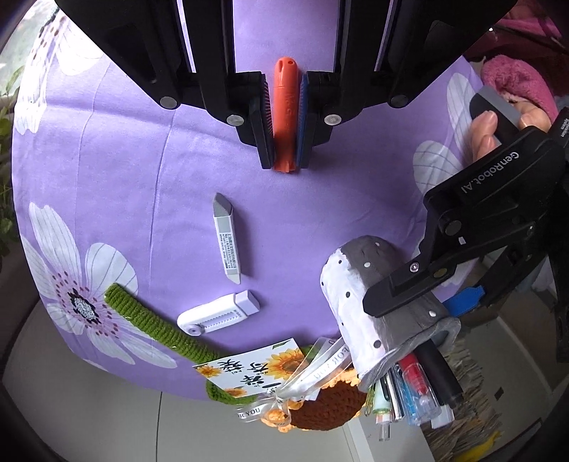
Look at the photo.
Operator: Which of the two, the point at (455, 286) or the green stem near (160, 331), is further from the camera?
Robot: point at (455, 286)
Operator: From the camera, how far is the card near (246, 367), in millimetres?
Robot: 180
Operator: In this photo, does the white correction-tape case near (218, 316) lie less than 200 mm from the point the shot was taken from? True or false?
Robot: True
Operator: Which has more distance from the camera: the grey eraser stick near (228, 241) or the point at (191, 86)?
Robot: grey eraser stick near (228, 241)
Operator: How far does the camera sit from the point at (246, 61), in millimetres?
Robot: 102
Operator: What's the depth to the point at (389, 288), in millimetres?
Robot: 102
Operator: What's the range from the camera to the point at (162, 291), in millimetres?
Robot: 161
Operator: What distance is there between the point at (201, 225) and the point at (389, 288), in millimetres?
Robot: 123
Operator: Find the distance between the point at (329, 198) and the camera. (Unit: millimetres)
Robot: 147
